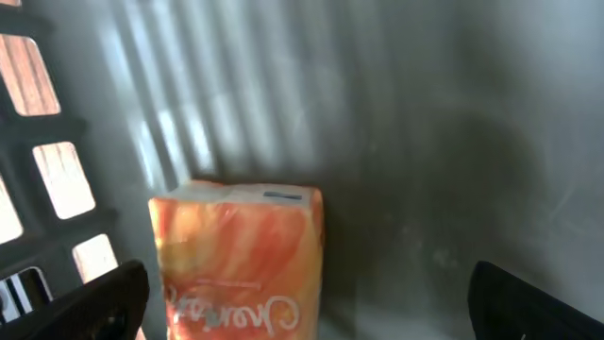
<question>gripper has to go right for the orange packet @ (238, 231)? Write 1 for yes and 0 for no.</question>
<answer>0</answer>
